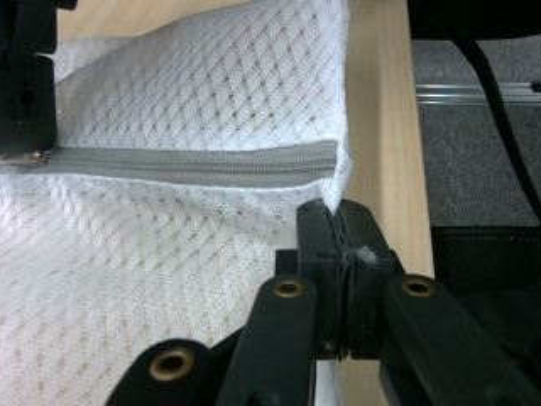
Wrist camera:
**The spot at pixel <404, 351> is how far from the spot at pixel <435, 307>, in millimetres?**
9 millimetres

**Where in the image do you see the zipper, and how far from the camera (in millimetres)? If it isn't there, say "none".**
<196, 159>, 158 millimetres

